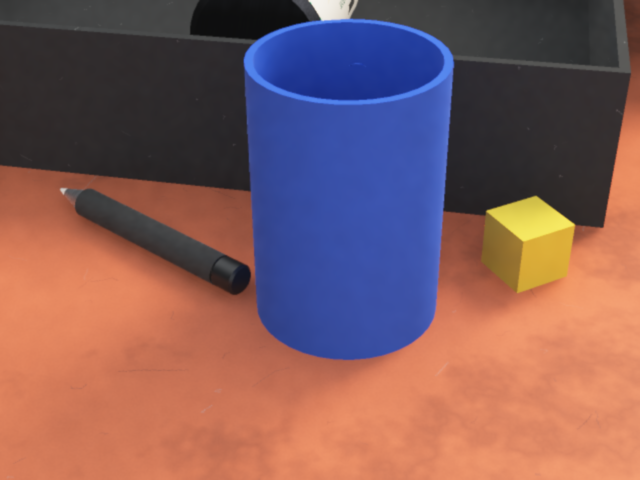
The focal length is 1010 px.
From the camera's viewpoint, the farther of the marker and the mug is the marker.
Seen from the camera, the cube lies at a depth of forty centimetres.
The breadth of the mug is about seven centimetres.
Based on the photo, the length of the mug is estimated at thirteen centimetres.
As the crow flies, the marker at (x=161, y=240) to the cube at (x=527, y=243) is fifteen centimetres.
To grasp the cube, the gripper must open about four centimetres.
